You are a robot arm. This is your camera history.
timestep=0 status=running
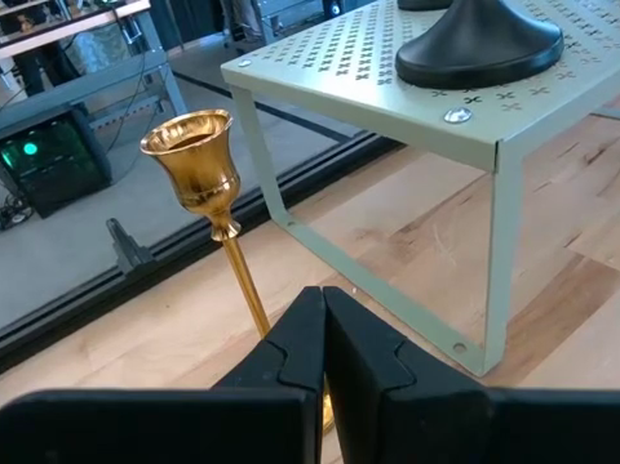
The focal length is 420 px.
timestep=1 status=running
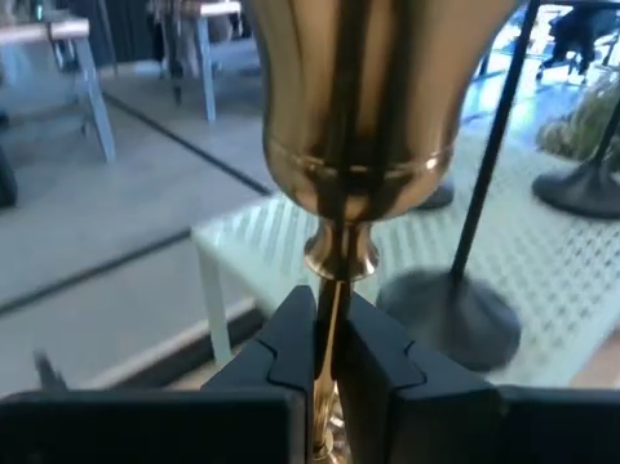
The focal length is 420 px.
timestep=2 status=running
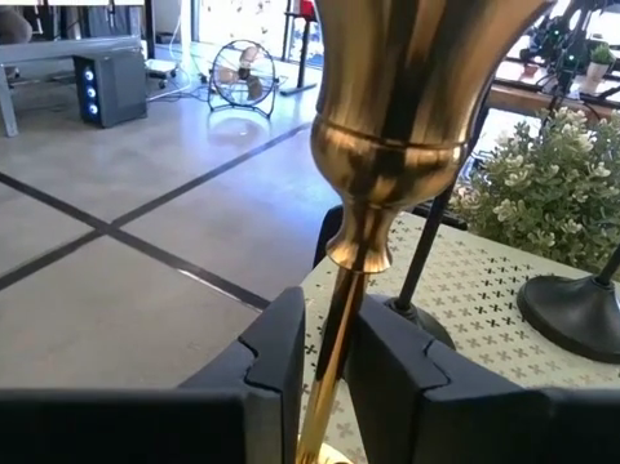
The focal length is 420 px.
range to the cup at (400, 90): 6.1cm.
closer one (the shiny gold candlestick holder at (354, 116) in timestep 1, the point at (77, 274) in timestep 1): The shiny gold candlestick holder at (354, 116) in timestep 1.
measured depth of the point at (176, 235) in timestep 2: 197.2cm.
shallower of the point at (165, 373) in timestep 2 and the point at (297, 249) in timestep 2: The point at (165, 373) in timestep 2.
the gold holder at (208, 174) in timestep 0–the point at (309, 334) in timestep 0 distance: 9.8cm.
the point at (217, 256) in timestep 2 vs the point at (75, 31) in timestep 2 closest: The point at (217, 256) in timestep 2.
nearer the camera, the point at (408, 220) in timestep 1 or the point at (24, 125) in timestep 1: The point at (408, 220) in timestep 1.
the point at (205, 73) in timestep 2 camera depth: 424.3cm.
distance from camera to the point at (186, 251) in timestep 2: 187.2cm.
